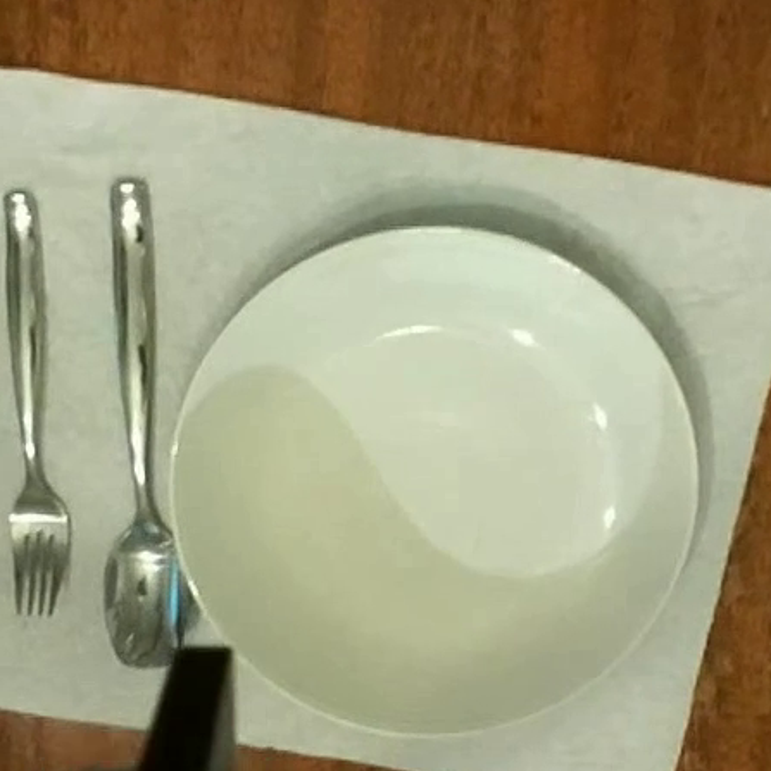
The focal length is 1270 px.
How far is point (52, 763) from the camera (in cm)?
59.6
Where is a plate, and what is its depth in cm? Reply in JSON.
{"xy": [432, 470], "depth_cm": 54.2}
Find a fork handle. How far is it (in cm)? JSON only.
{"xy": [25, 249], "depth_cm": 52.5}
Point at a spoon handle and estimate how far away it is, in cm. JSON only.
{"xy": [133, 197], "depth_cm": 51.8}
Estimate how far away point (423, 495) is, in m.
0.546
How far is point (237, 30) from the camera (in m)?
0.501
